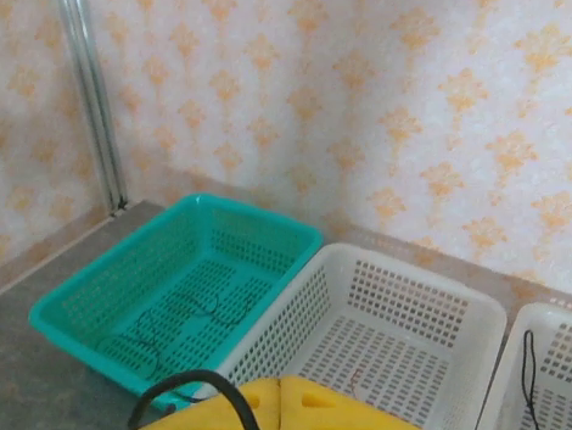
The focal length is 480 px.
nearer to lens (point (136, 379) / point (235, 210)):
point (136, 379)
point (39, 143) distance to camera:
32.9 inches
viewer distance to point (76, 325):
25.5 inches
est. distance point (39, 143) to point (76, 325):
14.5 inches
point (509, 258) depth (from camera):
25.6 inches
point (69, 316) depth value:
25.0 inches
